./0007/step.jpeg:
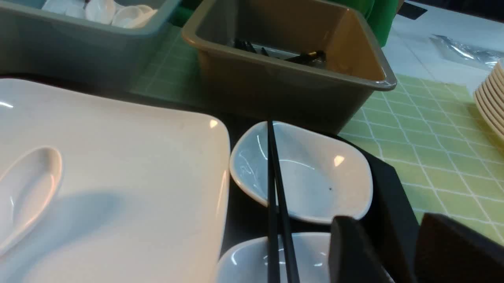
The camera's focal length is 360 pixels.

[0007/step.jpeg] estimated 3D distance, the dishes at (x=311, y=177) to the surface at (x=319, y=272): 11 centimeters
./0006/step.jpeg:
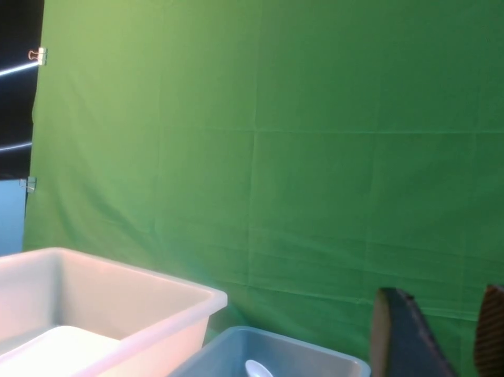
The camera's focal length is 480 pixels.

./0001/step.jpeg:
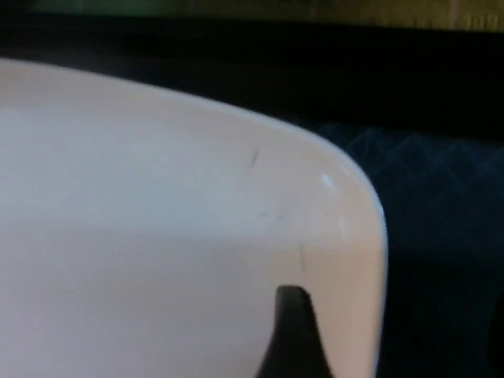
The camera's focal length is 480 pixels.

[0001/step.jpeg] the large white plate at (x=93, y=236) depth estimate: 18 centimeters
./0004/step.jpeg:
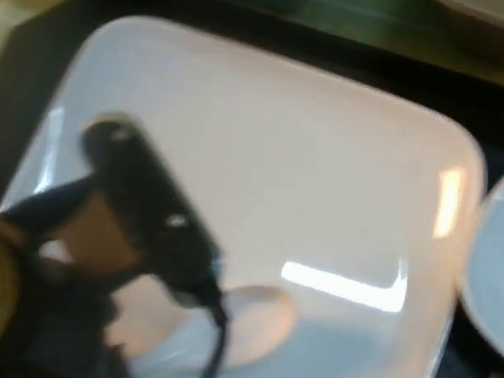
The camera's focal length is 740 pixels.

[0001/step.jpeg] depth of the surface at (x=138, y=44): 18 centimeters
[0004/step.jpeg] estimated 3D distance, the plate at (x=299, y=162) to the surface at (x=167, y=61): 10 centimeters
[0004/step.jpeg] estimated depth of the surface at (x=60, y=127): 44 centimeters
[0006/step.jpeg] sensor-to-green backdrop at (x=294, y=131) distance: 71 centimeters
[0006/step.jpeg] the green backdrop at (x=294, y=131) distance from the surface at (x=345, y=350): 33 centimeters
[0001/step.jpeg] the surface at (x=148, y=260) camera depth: 18 centimeters
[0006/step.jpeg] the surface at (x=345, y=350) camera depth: 69 centimeters
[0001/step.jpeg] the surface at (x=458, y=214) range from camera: 16 centimeters
